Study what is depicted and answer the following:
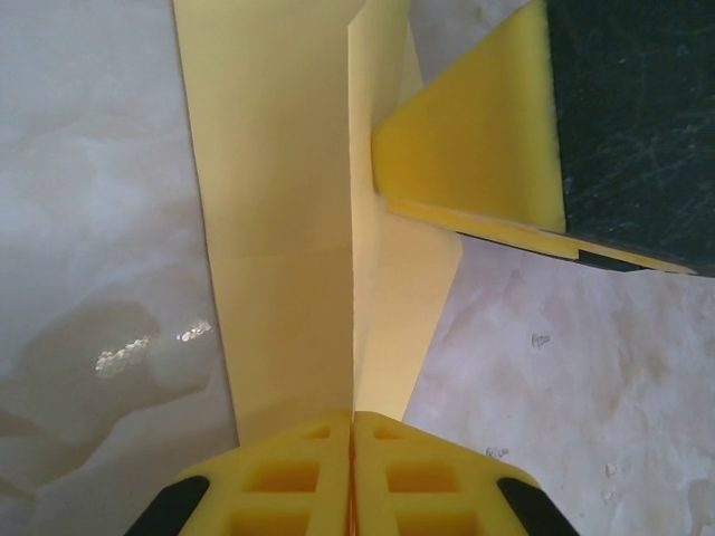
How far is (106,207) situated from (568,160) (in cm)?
8.9

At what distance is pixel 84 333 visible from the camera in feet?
0.29

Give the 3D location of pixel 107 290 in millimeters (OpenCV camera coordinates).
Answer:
(-51, 4, 91)

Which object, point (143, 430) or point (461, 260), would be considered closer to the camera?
point (143, 430)

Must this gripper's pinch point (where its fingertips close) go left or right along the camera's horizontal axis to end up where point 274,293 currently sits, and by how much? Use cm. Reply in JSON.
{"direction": "left", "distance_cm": 2.0}

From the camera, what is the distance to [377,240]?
5.11 inches

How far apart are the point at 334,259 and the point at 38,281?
67mm

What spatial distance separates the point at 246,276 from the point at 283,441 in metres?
0.05

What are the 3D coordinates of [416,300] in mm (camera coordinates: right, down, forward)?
(21, 9, 141)

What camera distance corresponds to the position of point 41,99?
0.297ft

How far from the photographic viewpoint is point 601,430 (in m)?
0.20

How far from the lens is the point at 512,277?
0.18 meters

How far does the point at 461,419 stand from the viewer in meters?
0.15

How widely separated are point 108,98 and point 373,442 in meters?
0.09

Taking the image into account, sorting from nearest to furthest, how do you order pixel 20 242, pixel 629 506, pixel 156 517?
pixel 156 517 → pixel 20 242 → pixel 629 506

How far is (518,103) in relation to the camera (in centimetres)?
6.1

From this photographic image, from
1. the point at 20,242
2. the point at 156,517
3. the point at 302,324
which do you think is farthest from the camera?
the point at 302,324

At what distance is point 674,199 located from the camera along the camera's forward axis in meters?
0.06

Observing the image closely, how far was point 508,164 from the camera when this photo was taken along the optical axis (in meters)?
0.07

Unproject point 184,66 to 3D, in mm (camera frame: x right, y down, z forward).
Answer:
(-42, -52, 111)

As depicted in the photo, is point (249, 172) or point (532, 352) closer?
point (249, 172)

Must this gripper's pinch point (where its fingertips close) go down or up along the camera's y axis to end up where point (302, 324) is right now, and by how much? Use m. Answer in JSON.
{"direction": "up", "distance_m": 0.021}

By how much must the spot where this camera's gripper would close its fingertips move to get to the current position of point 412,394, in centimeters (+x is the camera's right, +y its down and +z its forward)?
(1.8, 0.4, 4.1)

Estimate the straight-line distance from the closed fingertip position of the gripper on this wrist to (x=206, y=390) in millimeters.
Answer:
35

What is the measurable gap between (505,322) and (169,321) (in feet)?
0.41

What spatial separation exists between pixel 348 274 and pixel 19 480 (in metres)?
0.08

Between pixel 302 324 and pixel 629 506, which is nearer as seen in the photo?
pixel 302 324
